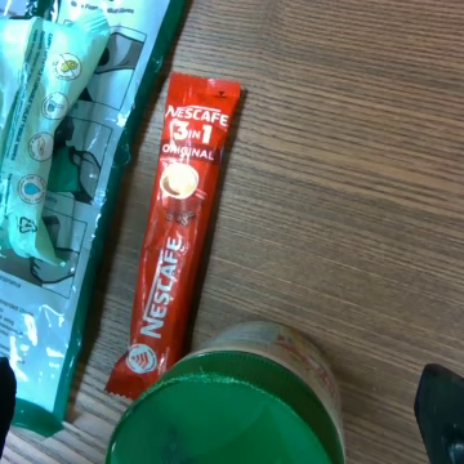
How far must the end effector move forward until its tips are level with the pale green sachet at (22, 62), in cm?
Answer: about 12.3 cm
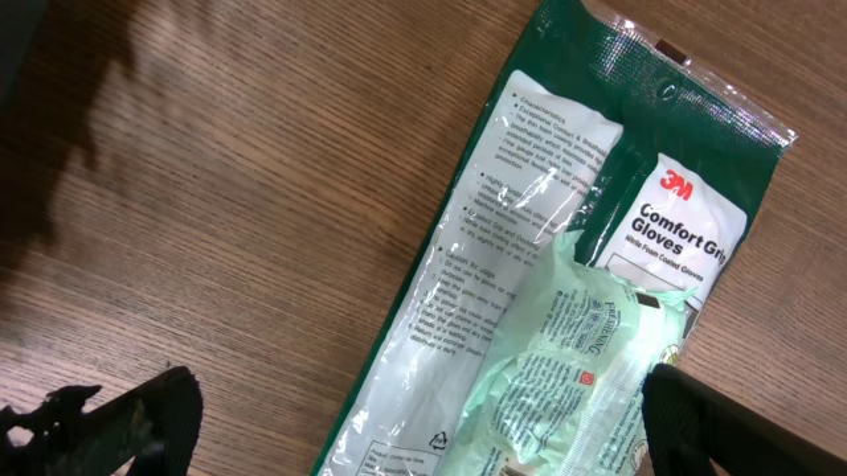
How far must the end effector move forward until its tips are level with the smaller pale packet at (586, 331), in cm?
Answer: about 4.9 cm
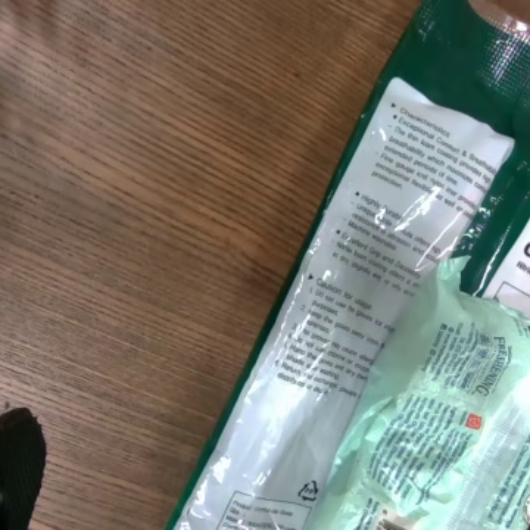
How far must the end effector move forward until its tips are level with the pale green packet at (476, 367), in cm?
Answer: about 5.1 cm
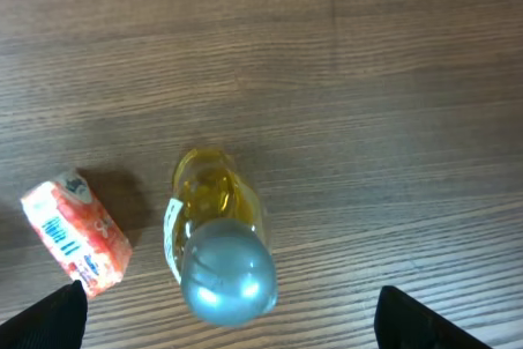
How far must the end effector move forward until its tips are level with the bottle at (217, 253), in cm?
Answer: about 2.3 cm
